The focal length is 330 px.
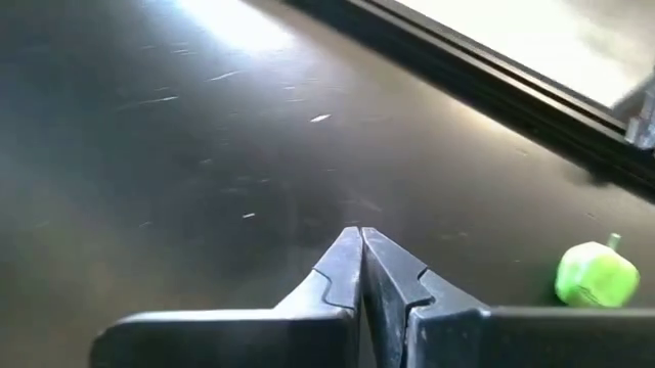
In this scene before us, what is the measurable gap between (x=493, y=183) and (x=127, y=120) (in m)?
0.241

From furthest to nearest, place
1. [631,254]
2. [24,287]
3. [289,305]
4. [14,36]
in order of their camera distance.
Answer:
[14,36]
[631,254]
[24,287]
[289,305]

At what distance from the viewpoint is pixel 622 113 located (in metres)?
0.250

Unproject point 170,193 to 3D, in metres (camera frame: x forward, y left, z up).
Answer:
(0.191, 0.095, -0.005)

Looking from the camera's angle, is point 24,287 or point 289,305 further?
point 24,287

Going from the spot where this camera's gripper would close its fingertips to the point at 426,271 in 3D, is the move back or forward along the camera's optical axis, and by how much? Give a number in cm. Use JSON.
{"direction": "back", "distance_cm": 3.5}

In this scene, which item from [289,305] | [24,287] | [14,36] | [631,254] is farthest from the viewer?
[14,36]

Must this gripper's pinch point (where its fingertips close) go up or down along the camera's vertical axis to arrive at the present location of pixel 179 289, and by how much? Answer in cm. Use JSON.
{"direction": "down", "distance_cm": 3.5}

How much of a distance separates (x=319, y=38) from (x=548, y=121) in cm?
18.4

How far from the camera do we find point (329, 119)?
0.229m

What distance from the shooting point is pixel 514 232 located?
0.203 m

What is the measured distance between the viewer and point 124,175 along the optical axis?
0.634 feet

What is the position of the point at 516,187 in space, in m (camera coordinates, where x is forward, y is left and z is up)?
(0.219, -0.121, -0.002)

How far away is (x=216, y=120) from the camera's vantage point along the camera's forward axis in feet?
0.716

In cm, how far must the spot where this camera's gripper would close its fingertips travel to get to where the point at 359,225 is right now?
8.6

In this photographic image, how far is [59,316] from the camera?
6.16 inches

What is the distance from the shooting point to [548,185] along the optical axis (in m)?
0.222

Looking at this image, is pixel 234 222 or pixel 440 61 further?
pixel 440 61

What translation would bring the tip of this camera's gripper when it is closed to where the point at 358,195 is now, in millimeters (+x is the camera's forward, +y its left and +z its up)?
(95, -5, 11)

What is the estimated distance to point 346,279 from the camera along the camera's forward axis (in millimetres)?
69

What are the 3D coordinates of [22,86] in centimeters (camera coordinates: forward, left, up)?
(21.3, 20.3, 6.4)

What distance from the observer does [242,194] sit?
7.71 inches

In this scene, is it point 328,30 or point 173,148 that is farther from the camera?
point 328,30

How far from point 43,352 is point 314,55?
0.777 ft

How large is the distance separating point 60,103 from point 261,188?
14.3 centimetres

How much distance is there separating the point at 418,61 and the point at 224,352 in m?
0.263

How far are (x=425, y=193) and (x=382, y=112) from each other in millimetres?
67
